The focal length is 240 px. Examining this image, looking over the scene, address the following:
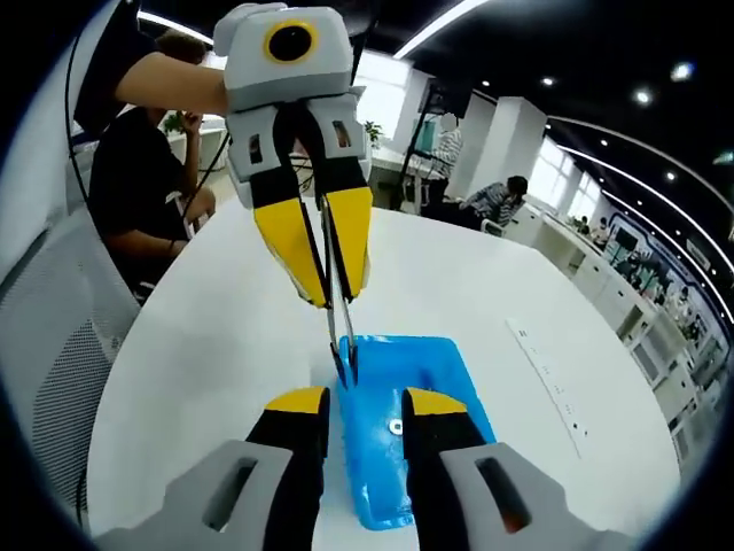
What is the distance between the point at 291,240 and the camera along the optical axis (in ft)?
0.307

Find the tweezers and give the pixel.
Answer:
(353,361)

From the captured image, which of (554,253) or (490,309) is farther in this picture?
(554,253)

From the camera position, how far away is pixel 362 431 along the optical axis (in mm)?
191

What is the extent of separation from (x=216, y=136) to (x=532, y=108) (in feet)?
17.168

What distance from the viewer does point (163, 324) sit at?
0.693 feet

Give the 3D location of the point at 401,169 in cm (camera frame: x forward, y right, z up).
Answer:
(176.9, 26.4, 87.3)

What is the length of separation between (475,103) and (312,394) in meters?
5.095

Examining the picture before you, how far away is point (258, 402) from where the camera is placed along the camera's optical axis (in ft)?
0.619

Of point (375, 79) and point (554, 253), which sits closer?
point (554, 253)

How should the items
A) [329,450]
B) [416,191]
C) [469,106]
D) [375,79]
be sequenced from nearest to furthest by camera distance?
[329,450] → [416,191] → [375,79] → [469,106]

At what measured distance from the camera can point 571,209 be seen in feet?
13.973

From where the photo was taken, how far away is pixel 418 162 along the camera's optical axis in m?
2.001

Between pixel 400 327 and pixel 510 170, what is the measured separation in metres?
4.288

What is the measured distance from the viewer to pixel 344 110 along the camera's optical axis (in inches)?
4.82

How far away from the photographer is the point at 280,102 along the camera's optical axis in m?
0.114

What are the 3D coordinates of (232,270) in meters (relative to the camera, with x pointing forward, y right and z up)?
(0.325, -0.206, 0.014)

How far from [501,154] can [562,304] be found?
3.825m
